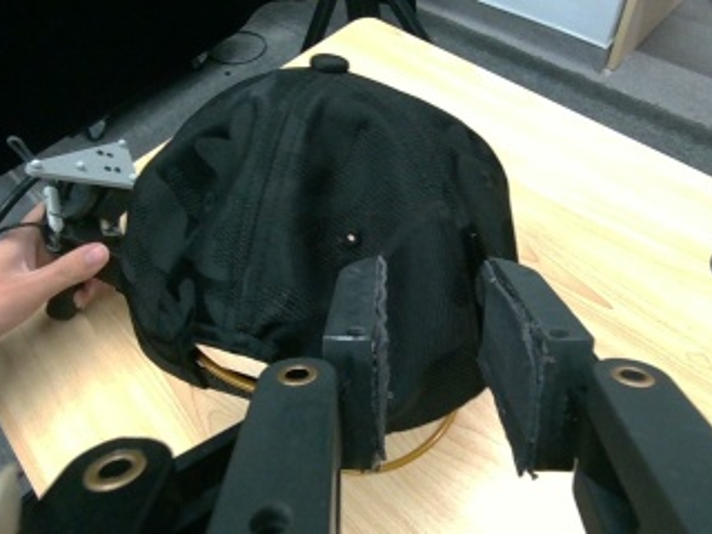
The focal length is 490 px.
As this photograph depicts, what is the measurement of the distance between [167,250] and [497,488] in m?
0.272

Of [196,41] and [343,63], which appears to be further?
[196,41]

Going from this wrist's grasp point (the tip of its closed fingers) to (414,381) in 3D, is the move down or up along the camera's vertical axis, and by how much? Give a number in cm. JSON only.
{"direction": "down", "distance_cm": 3.7}

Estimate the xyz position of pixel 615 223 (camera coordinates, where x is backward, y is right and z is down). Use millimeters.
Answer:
(-432, 242, -41)

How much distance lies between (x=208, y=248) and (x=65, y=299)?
1.075 ft

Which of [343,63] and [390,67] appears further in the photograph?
[390,67]

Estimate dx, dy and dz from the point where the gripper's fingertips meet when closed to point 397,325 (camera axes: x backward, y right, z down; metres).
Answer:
(-0.068, -0.002, 0.015)

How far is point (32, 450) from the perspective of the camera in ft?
1.326

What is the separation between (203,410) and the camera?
400 millimetres

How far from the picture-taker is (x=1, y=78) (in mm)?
1317

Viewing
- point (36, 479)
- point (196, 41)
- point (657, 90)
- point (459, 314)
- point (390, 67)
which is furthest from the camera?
point (196, 41)

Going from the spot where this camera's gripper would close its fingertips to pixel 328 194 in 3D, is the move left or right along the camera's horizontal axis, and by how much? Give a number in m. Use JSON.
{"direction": "left", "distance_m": 0.027}

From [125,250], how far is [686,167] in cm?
49.8

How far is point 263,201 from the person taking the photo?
0.165m

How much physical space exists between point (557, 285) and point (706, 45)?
155.8 cm

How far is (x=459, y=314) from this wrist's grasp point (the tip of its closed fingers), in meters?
0.074

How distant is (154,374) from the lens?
0.424 m

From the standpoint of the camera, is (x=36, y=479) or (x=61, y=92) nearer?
(x=36, y=479)

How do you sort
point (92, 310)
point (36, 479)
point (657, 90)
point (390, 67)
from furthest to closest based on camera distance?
point (657, 90), point (390, 67), point (92, 310), point (36, 479)

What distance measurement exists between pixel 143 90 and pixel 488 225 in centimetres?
167.3

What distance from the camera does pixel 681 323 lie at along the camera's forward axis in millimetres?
371

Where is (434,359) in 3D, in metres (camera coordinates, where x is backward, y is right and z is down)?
(-0.180, 0.030, 0.035)

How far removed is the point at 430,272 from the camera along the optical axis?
0.176 meters

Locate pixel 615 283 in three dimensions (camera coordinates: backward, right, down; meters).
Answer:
(-0.399, 0.223, 0.014)

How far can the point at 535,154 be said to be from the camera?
49.4cm

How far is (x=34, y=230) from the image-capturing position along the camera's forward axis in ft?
1.295

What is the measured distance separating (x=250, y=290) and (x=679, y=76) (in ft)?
5.514
